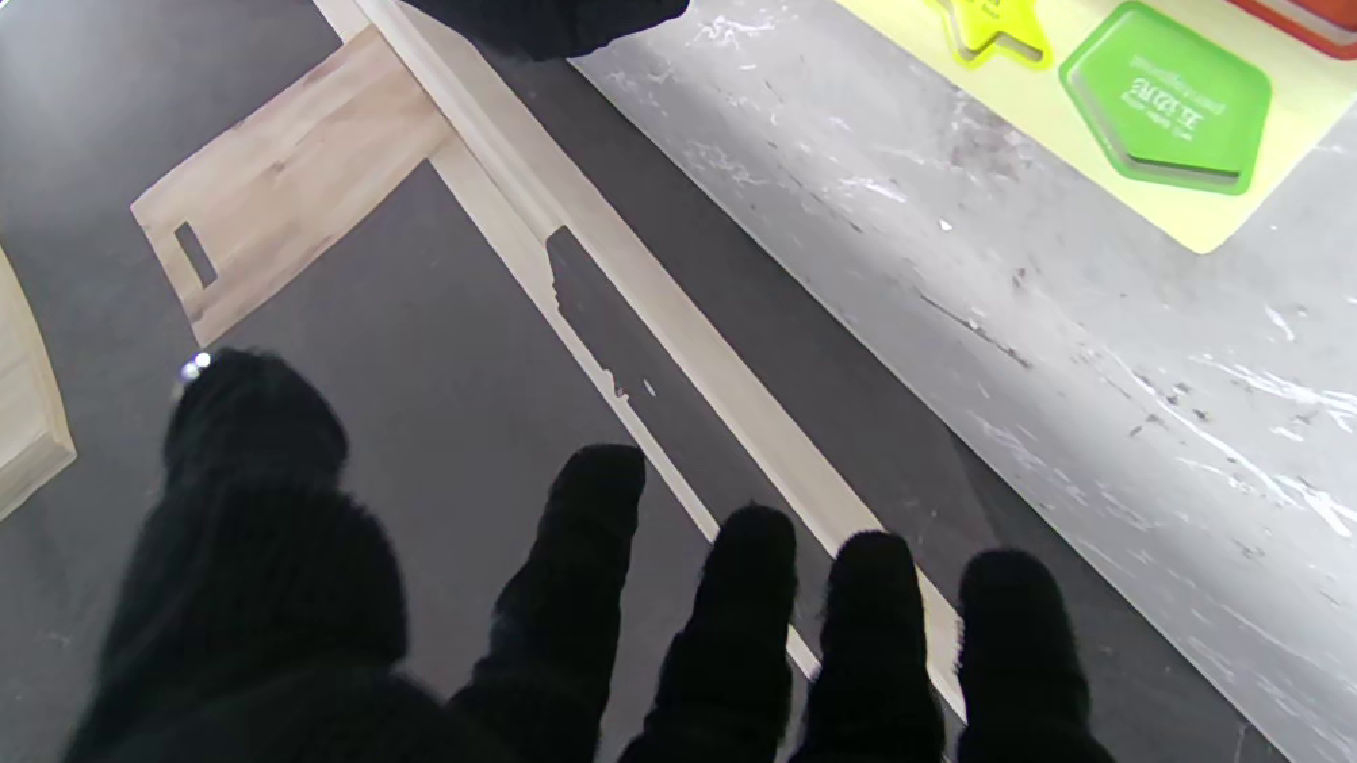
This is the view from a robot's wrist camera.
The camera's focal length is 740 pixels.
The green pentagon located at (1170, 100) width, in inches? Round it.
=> 2
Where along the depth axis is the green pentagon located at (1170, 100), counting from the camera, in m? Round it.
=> 0.16
